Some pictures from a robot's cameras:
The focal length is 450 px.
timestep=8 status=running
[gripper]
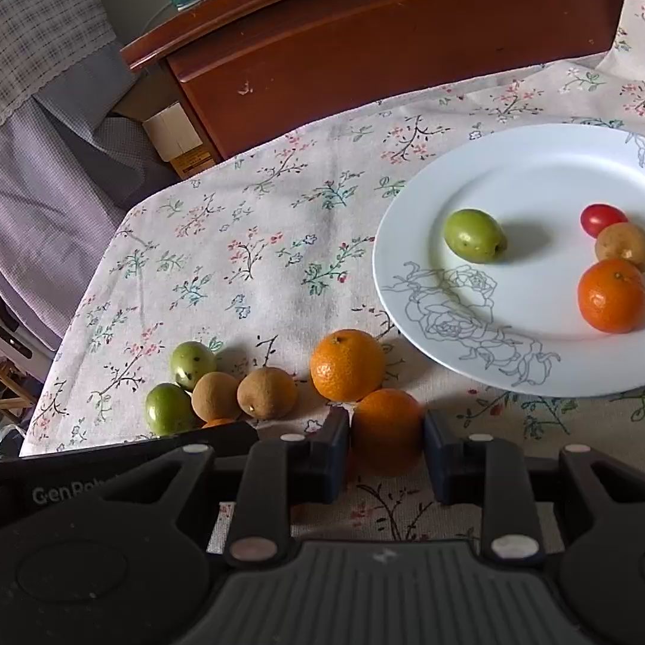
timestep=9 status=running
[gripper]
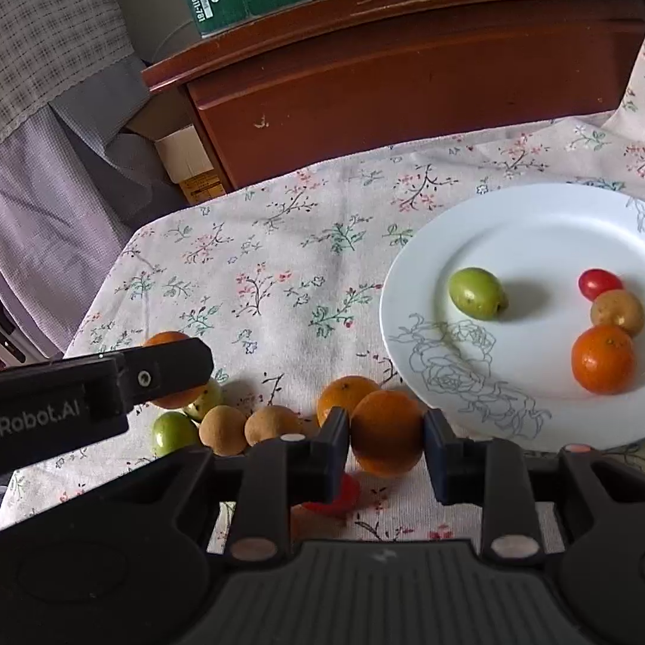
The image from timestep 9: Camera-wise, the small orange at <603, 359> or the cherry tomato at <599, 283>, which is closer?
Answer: The small orange is closer.
